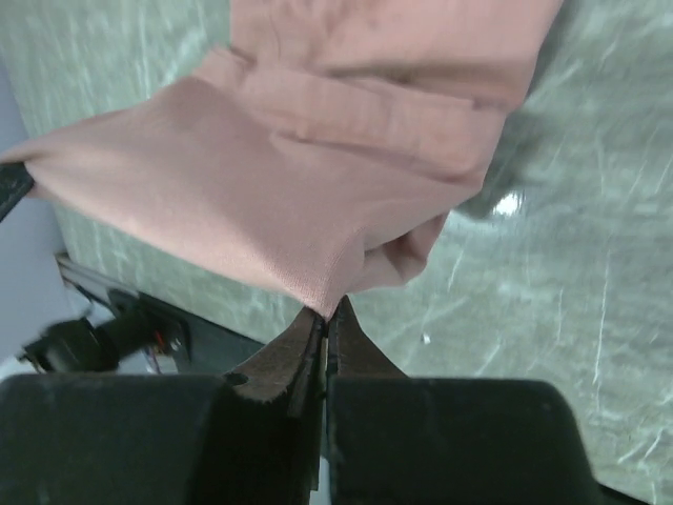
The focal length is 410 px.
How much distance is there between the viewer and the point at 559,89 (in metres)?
0.214

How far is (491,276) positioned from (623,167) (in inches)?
3.84

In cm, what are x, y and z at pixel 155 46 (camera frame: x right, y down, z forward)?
(-18.0, -19.3, 38.8)

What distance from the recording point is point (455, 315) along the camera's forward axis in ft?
0.979

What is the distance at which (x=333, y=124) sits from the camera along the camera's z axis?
0.856ft

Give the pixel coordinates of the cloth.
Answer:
(264, 179)

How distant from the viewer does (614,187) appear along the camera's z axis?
0.215m

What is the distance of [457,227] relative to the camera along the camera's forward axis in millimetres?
274

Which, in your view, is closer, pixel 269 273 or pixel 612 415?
pixel 269 273

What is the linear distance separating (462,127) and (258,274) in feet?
0.473

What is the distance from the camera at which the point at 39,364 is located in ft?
1.570

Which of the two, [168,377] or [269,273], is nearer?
[168,377]

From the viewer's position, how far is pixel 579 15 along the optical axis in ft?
0.650

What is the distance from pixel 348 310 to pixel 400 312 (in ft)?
0.701

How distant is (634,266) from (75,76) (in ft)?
1.954

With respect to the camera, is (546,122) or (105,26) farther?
(105,26)

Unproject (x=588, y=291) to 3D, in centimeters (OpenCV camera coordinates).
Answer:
(14.3, 2.4, 24.0)

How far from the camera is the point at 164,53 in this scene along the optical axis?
38.5cm
